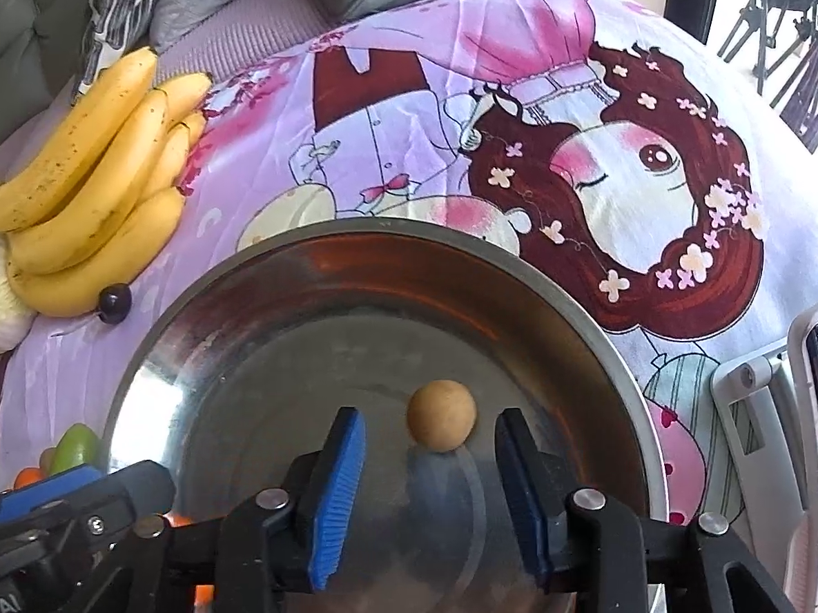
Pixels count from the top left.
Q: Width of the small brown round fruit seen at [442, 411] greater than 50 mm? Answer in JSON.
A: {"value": false}
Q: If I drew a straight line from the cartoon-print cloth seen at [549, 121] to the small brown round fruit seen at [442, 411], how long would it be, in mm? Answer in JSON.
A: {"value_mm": 164}
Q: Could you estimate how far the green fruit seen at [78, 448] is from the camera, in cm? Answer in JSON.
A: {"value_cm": 16.5}
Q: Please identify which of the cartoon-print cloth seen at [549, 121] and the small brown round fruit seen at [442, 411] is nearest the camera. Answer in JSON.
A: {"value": "small brown round fruit"}
